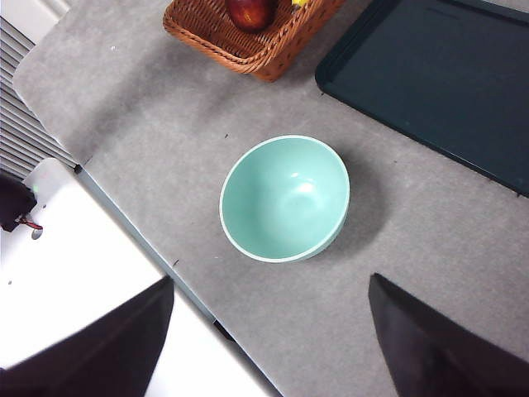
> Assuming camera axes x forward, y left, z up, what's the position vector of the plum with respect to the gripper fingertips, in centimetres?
(32.5, 2.4, 25.1)
